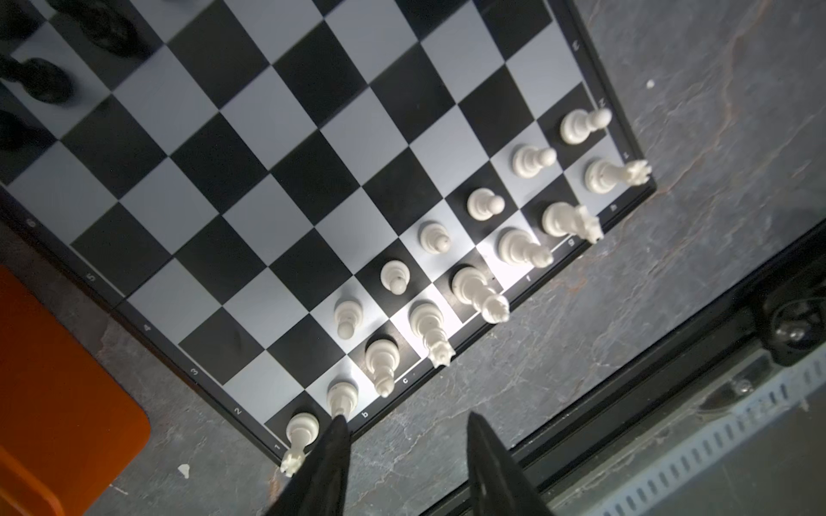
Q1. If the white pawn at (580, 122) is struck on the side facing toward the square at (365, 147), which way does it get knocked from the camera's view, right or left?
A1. right

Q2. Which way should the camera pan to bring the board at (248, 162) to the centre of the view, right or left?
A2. left

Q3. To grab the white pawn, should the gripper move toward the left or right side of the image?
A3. right

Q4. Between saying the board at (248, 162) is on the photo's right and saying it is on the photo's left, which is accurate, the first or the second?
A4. the second

